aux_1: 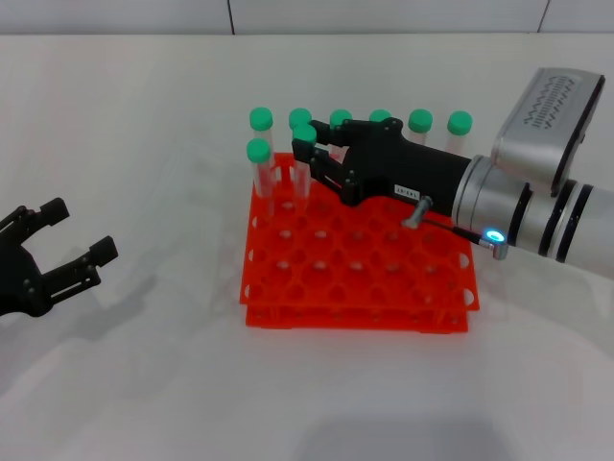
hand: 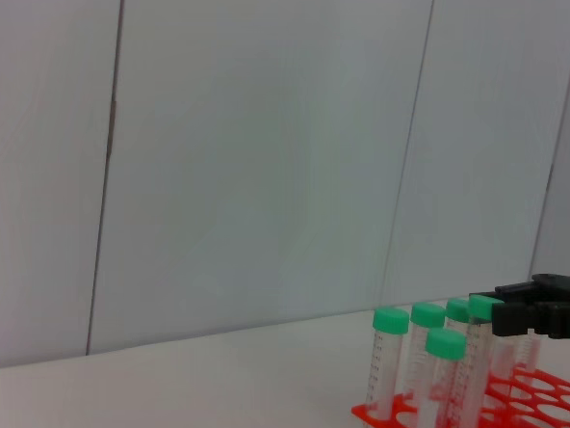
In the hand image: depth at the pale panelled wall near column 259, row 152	59.9 cm
